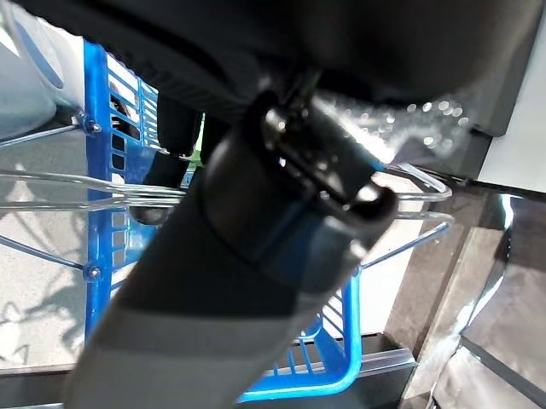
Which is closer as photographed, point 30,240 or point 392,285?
point 30,240

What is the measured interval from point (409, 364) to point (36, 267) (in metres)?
0.977

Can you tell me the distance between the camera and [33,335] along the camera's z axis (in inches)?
19.49

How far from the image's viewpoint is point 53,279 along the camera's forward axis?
0.483 m

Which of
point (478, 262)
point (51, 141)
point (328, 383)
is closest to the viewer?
point (328, 383)

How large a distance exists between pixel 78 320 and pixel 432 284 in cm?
93.1

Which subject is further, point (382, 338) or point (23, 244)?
point (382, 338)

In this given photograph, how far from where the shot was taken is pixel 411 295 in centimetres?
84.6

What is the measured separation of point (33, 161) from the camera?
42.5 cm

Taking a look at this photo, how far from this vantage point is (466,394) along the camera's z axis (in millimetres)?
813

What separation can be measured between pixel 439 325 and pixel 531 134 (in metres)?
0.572

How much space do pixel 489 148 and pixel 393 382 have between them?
0.712m

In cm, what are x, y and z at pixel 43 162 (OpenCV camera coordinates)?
(-39.3, -9.0, 43.0)

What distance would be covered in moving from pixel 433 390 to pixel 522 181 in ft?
2.493

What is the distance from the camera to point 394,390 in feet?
2.604

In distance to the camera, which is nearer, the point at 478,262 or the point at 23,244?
the point at 23,244

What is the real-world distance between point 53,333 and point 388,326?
953 millimetres

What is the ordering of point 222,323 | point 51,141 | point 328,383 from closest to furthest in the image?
1. point 222,323
2. point 328,383
3. point 51,141

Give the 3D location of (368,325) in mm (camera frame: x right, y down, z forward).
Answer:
(323, 379, 882)

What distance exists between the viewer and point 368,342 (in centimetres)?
86.4

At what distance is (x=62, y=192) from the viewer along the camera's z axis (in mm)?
449

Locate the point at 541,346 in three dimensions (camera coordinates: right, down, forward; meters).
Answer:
(0.735, 0.362, 0.679)

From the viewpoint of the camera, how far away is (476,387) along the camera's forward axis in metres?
0.801
